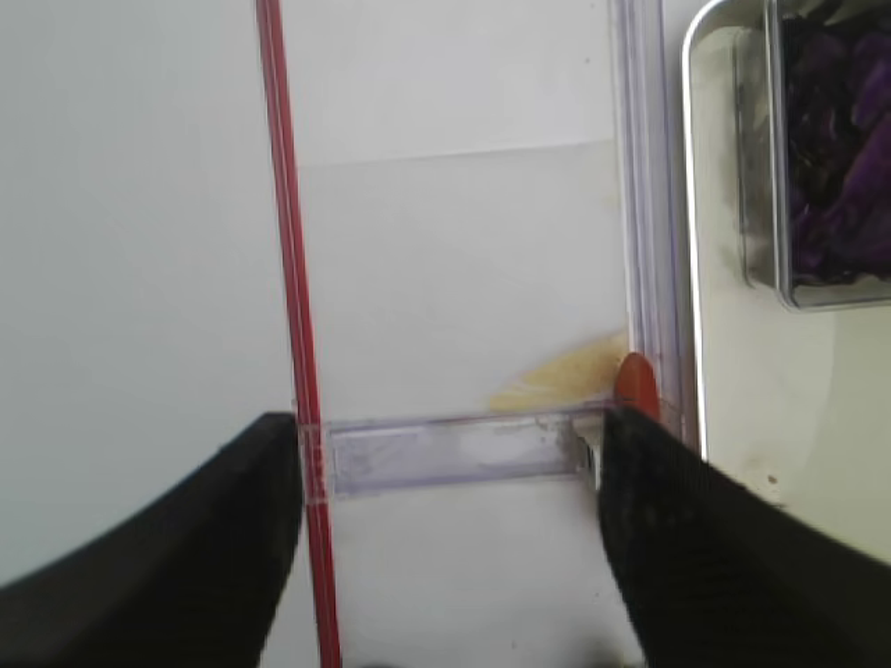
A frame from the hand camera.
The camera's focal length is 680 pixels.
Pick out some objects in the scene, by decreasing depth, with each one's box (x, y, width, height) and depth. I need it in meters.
1. metal food container: [682, 0, 209, 310], 0.303 m
2. orange plastic piece: [614, 352, 46, 70], 0.293 m
3. purple cabbage: [784, 0, 107, 285], 0.291 m

